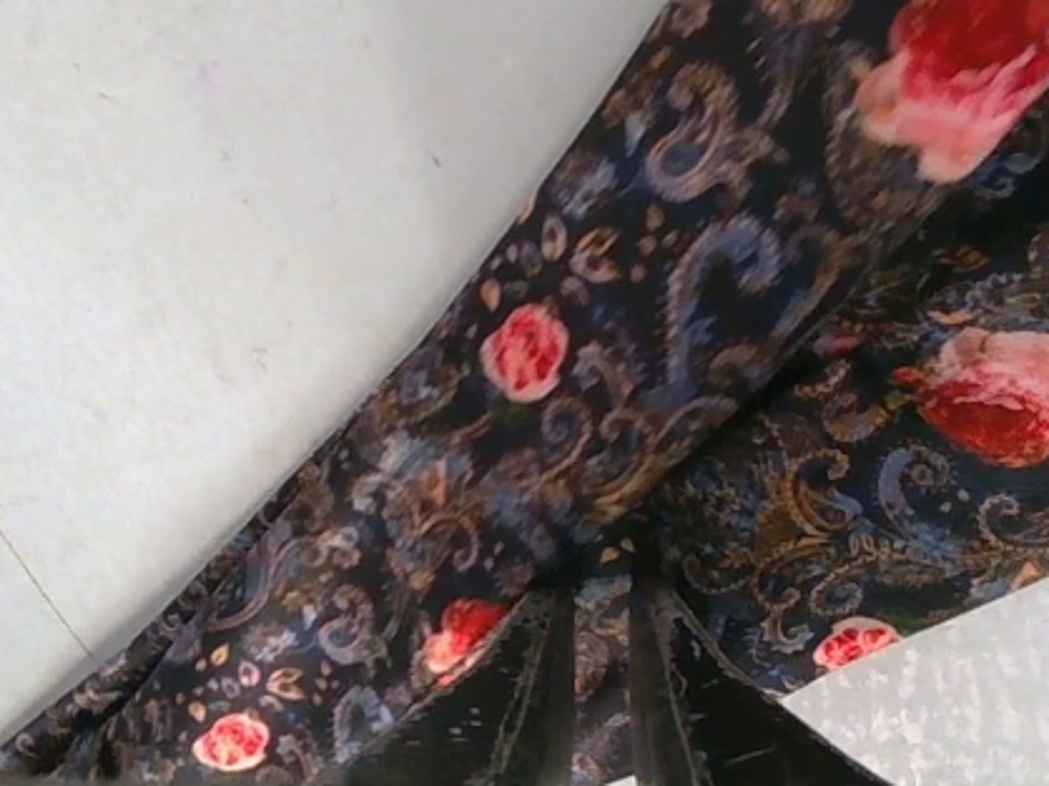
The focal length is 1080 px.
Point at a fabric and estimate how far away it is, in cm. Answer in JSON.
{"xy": [887, 325], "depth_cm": 11.9}
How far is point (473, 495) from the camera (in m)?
0.142
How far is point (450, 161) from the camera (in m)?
0.131
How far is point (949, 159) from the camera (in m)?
0.106
